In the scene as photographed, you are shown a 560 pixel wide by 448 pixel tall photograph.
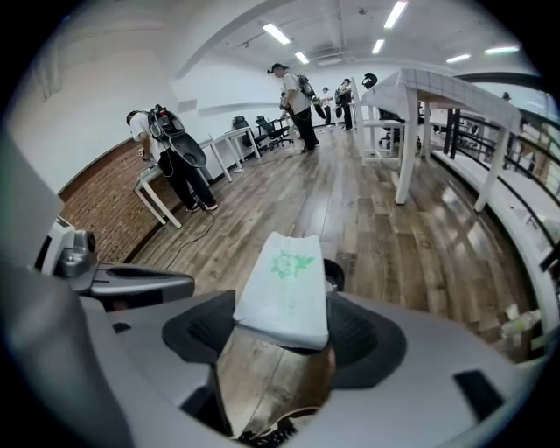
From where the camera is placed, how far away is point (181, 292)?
0.109 metres

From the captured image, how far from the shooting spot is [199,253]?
0.951m

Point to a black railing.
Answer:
(535, 145)

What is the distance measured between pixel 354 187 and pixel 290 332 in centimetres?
114.7

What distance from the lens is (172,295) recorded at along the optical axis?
9.9cm

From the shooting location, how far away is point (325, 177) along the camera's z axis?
4.036 feet

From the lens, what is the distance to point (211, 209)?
146.7 cm

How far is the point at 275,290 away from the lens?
9.8cm

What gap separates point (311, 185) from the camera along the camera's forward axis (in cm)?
117.3

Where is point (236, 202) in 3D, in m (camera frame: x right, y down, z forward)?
(-0.481, -0.297, 1.397)

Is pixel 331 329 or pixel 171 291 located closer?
pixel 331 329

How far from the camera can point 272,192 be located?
130.0 centimetres

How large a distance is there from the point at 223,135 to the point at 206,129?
1.957ft

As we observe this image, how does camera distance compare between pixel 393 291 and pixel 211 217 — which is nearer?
pixel 393 291

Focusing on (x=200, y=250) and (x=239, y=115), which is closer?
(x=200, y=250)

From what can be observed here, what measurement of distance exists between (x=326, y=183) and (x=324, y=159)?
2.400 feet

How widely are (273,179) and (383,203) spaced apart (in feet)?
3.948

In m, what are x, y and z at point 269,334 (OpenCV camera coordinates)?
(-0.007, 0.068, 0.073)
